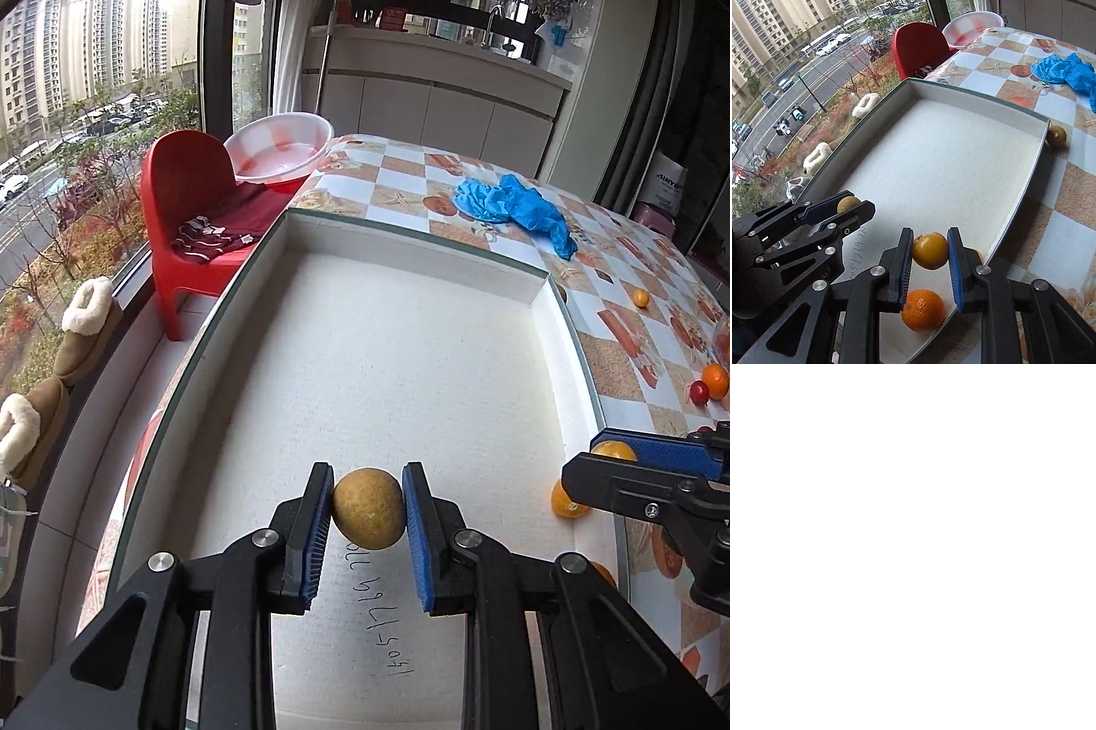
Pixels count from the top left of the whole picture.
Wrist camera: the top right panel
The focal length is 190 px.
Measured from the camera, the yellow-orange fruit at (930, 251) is 102 millimeters away.
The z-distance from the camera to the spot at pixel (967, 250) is 94 millimeters.
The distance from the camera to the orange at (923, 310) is 119 millimeters.
